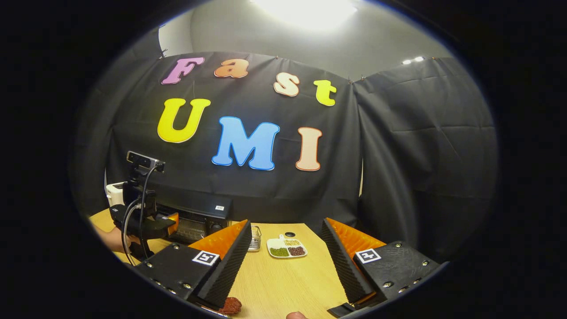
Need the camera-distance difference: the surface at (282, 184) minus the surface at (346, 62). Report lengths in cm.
-33.1
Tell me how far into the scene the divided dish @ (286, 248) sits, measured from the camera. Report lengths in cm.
46.3
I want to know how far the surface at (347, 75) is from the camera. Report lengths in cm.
108.7
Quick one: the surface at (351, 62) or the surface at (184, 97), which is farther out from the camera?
surface at (351, 62)
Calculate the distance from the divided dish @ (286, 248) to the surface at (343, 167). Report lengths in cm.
67.6
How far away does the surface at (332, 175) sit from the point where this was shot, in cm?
88.6
